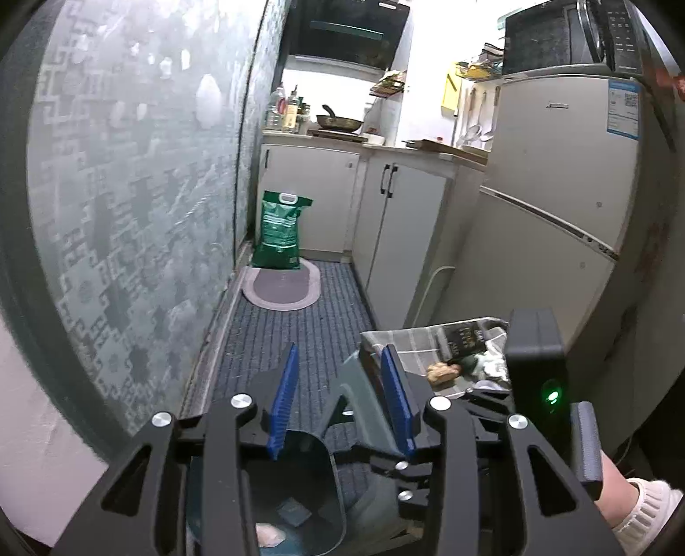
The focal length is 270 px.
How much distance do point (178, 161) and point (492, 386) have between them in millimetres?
661

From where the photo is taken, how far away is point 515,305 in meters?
0.451

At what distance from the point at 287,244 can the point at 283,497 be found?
1.207 metres

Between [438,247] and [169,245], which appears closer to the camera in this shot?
[169,245]

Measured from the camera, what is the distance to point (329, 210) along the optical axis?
151.0cm

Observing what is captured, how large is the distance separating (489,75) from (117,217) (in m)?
1.588

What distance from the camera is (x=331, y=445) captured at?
0.638 metres

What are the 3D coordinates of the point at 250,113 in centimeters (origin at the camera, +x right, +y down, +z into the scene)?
(-43.8, -79.3, 107.1)

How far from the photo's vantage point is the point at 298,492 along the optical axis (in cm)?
46.8

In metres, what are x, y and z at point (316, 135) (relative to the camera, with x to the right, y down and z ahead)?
(-0.141, -0.785, 1.333)

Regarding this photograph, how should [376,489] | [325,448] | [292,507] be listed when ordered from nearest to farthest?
[376,489]
[325,448]
[292,507]

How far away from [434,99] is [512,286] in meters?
1.325

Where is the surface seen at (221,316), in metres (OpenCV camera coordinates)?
(-0.429, 0.137, 0.889)

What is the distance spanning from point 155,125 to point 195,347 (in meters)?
0.558

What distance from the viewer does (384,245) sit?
1.080 meters

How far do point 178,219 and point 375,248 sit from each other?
85.1 cm

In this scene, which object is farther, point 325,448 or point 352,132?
point 352,132

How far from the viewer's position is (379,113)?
1668 mm

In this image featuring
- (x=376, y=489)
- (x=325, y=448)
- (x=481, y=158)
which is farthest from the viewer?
(x=481, y=158)

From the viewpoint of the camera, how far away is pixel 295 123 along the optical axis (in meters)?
1.387

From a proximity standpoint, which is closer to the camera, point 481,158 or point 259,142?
point 481,158

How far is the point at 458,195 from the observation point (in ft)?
2.076

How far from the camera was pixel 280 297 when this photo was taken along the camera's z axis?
1.227m
